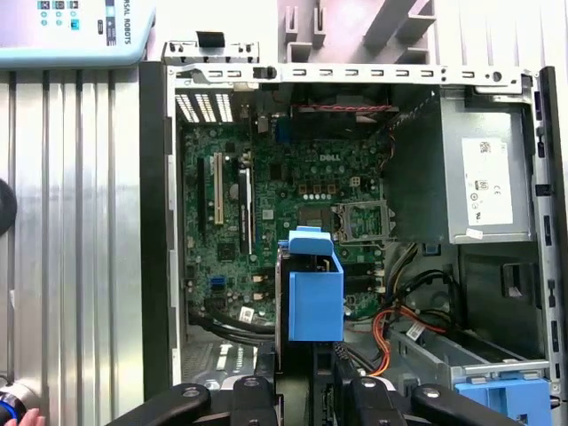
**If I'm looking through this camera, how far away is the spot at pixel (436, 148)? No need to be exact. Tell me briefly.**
13 inches, roughly.

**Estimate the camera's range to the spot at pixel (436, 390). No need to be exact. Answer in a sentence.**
It's about 4 inches away.

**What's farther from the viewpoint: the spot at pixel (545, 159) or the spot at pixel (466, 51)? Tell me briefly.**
the spot at pixel (466, 51)

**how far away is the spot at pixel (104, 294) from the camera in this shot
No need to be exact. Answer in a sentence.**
The spot at pixel (104, 294) sits about 17 inches away.

